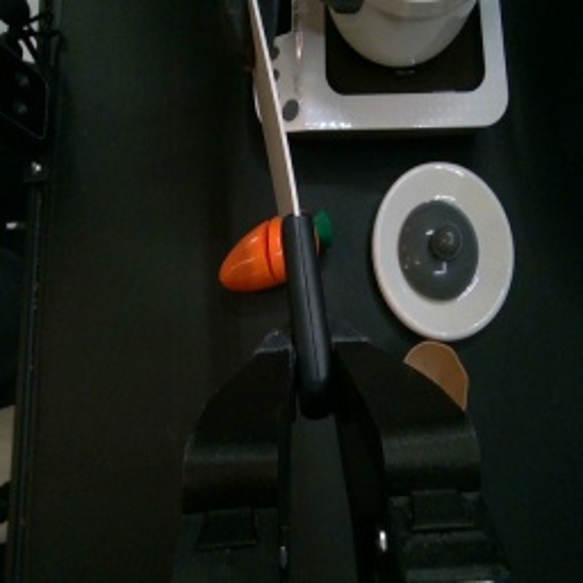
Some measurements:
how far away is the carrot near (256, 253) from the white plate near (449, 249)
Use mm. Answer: 134 millimeters
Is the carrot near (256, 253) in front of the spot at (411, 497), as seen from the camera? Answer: no
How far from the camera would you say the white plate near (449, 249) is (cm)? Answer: 24.7 centimeters
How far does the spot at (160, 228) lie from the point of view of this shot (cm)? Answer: 29.2 centimeters
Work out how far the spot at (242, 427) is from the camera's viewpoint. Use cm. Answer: 7.8 centimeters
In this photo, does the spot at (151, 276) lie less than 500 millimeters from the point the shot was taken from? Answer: yes
